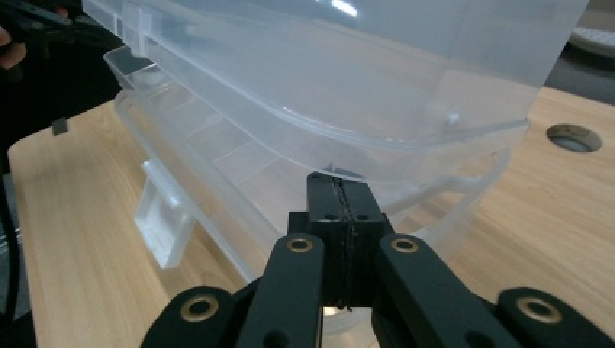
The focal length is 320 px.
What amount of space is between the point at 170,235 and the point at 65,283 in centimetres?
14.1

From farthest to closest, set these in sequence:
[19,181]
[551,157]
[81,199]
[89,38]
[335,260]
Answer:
[19,181] → [81,199] → [551,157] → [89,38] → [335,260]

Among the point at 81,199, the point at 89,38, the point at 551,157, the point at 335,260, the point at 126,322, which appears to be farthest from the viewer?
the point at 81,199

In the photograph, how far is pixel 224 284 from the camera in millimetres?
268

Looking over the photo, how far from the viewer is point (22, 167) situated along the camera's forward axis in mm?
421

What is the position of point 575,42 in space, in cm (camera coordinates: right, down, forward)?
(124.3, -61.0, 144.4)

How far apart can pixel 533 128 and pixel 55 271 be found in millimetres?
521

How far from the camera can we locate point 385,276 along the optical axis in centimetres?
7.1

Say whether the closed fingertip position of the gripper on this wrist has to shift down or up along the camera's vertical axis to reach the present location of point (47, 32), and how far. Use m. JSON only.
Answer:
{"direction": "up", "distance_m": 0.130}

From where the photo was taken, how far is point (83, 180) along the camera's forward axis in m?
0.39

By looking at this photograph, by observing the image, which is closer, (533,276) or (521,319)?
(521,319)

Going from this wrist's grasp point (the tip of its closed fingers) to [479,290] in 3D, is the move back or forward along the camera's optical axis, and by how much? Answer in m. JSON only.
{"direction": "forward", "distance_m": 0.126}

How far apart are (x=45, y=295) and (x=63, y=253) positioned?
0.04 meters

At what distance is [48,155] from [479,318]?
21.47 inches

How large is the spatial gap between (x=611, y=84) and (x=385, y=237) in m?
1.79

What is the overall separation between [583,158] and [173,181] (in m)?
0.39

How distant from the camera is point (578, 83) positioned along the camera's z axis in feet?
4.41

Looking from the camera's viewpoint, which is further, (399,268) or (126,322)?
(126,322)

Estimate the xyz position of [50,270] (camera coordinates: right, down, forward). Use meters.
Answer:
(-0.244, 0.091, 0.298)

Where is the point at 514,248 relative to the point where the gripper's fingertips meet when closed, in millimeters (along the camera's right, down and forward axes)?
(163, 53, 146)

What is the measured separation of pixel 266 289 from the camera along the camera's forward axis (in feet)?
0.20

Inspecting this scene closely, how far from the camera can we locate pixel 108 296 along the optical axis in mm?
272

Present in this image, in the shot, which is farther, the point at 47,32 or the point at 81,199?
the point at 81,199

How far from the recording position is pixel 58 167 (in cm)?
41.1

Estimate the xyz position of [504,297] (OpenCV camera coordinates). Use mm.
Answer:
(37, 23, 58)

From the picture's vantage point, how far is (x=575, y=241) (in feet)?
0.84

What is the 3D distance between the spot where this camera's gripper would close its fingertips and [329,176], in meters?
0.01
